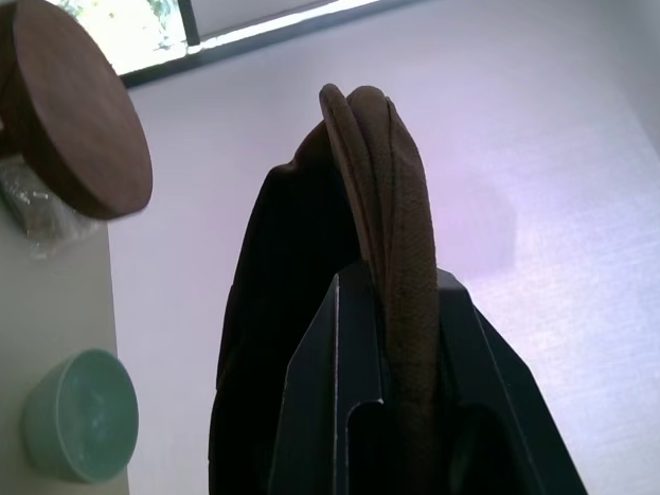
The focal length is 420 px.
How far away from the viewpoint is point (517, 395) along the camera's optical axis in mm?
59

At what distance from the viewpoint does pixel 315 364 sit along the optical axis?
62 millimetres

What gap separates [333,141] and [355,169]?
1.3 cm

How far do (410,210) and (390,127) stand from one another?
0.083 ft

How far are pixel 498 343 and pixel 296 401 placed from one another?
0.106 ft

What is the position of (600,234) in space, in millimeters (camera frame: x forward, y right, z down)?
(680, 438, -21)

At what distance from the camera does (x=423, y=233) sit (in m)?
0.072

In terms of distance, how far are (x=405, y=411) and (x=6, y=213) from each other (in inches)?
20.66

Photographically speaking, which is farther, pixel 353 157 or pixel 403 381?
pixel 353 157

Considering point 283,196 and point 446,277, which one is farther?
point 283,196

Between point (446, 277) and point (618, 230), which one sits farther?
point (618, 230)

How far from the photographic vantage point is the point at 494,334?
0.067 m

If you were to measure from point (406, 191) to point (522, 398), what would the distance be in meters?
0.038

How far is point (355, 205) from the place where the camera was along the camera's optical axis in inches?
3.26

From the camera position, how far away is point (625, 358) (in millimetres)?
616

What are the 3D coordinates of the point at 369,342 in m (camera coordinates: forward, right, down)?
(0.063, 0.006, 0.014)

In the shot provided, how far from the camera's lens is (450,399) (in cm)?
5.9

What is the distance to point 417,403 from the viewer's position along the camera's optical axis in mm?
61

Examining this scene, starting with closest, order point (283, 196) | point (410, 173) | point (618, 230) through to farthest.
point (410, 173)
point (283, 196)
point (618, 230)

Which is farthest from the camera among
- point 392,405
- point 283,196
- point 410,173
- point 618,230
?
point 618,230

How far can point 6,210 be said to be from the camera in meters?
0.440

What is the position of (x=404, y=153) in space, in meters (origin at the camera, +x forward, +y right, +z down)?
(0.085, 0.015, -0.019)
